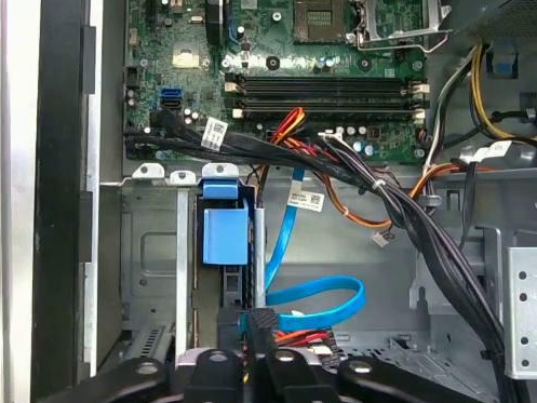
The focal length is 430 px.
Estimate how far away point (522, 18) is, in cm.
28.8
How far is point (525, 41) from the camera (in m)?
0.331
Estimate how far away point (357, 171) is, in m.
0.288
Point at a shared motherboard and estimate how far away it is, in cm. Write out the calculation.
Location: (272, 7)
Edges: (127, 22), (430, 31)
Apparent size = sqrt((430 - 127)**2 + (31 - 22)**2) = 303 px
Real size ~ 23.9 cm
Depth = focal length * real size / apparent size = 430 * 23.9 / 303 = 33.9 cm
